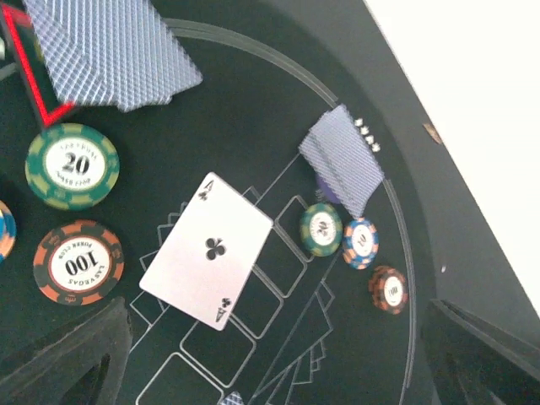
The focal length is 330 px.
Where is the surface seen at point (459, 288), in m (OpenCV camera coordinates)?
(0.235, 0.103, 0.398)

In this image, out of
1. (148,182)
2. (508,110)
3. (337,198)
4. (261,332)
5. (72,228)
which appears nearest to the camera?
(72,228)

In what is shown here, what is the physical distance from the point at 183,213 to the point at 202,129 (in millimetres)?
60

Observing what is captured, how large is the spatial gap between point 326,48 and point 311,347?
267 mm

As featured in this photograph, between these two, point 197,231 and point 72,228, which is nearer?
point 72,228

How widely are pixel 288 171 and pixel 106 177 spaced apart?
138 millimetres

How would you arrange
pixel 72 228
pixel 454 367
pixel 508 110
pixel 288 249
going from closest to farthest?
pixel 454 367 < pixel 72 228 < pixel 288 249 < pixel 508 110

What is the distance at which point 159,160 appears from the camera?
0.205 metres

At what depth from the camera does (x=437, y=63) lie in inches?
15.13

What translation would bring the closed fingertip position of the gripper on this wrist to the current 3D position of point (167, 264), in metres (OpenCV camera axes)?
(-0.062, 0.003, 0.102)

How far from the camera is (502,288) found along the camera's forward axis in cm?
47.0

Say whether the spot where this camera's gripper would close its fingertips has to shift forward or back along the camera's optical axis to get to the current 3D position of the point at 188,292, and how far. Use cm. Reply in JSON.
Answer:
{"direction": "forward", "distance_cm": 10.6}

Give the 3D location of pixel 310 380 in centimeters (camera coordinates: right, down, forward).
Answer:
(3.3, 13.3, 24.7)

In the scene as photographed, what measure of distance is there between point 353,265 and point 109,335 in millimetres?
237

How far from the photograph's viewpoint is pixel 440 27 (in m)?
0.359

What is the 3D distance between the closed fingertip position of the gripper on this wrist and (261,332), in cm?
14.4

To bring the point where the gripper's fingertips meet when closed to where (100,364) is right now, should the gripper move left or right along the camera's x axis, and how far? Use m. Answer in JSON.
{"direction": "left", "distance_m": 0.045}

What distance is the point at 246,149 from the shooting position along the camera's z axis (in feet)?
0.802

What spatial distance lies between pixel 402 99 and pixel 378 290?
0.229m

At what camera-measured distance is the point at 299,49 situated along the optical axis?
0.294m

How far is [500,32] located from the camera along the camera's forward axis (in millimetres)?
331

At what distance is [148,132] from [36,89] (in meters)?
0.060

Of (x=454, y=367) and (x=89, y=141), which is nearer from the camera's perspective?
(x=454, y=367)

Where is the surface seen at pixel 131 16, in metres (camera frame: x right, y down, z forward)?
(-0.083, -0.115, 0.201)

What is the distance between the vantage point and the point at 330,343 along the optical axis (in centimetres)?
26.3

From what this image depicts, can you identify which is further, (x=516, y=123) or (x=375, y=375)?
(x=516, y=123)

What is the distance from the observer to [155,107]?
0.209 meters
